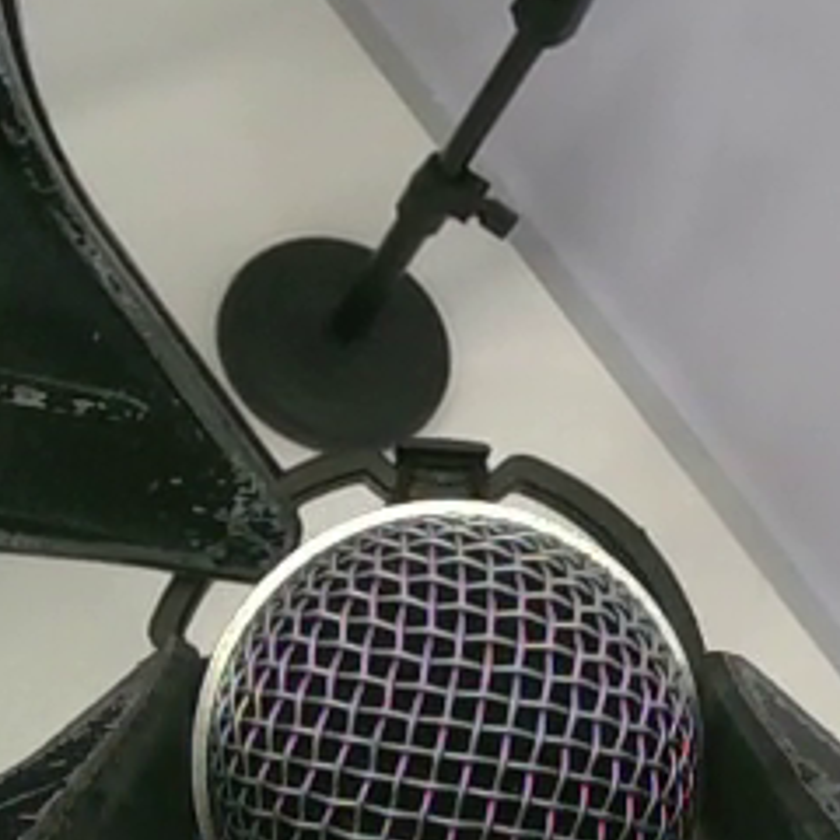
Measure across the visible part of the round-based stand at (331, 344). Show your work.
Actual size ≈ 11.0 cm
Endpoints: (218, 344), (446, 344)
Size in the image = 446 - 218 = 228 px
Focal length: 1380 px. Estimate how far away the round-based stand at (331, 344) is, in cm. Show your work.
Distance = focal length · actual size / size in the image = 1380 · 11.0 / 228 = 66.6 cm
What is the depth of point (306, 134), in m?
0.72
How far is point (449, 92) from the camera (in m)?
0.77
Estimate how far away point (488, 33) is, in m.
0.74
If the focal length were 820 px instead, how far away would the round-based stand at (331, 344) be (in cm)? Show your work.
Distance = focal length · actual size / size in the image = 820 · 11.0 / 228 = 39.6 cm
